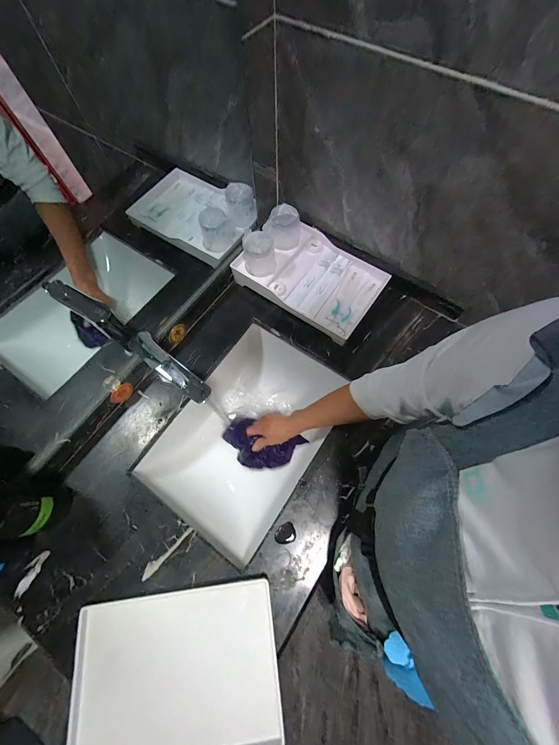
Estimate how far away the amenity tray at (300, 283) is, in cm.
67.2
